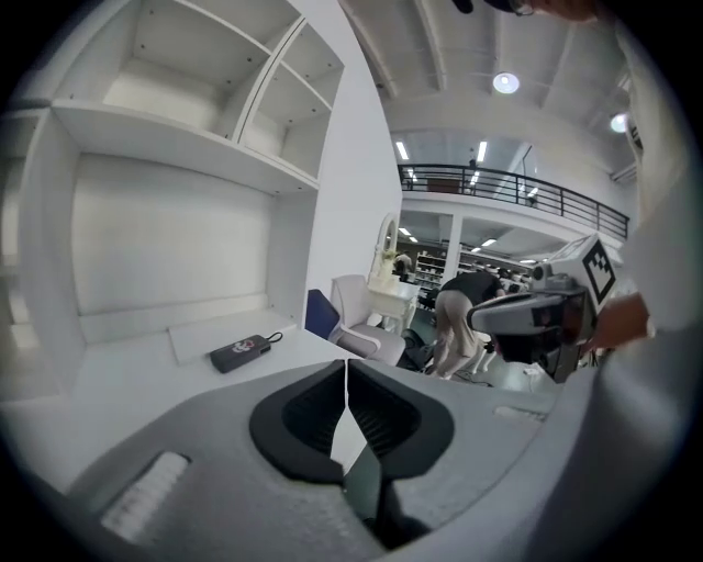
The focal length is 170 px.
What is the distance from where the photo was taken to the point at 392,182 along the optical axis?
183.6 centimetres

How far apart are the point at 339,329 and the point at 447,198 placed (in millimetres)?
4164

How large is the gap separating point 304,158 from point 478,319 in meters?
0.679

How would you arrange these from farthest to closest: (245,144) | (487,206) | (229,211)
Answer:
(487,206) → (229,211) → (245,144)

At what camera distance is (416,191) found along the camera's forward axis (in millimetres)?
3838

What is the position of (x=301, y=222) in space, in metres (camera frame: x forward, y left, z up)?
(0.562, 0.167, 0.198)

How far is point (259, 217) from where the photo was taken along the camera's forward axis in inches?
23.51

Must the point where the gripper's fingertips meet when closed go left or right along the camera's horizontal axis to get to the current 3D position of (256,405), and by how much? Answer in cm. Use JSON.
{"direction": "left", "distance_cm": 4.3}

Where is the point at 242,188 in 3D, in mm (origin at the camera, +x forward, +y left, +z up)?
(502, 387, 328)

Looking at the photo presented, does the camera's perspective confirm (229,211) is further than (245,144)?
Yes

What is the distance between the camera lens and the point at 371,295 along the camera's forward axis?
5.327 ft

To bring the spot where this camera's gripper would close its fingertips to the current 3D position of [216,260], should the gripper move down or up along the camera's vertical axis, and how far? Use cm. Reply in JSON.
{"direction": "up", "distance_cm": 11.3}

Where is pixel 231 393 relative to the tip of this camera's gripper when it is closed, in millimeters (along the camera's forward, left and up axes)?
(-56, 58, 3)

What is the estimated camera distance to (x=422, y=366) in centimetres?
154.8

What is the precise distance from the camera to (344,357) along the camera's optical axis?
1.580 feet

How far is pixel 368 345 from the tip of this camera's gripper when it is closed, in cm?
98.9

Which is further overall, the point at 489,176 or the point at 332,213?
the point at 489,176

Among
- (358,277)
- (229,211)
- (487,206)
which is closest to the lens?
(229,211)

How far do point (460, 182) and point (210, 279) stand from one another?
523.0cm

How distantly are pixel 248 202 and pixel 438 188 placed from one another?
479.1cm

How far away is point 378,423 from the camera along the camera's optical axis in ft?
0.222

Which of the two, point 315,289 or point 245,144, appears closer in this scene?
point 245,144

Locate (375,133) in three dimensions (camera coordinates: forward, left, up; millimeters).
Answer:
(1241, -249, 1343)

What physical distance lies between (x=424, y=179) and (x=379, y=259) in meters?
3.738

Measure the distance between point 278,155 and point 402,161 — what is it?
5.410 m

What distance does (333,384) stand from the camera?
0.082 metres

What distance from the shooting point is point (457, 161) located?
12.260ft
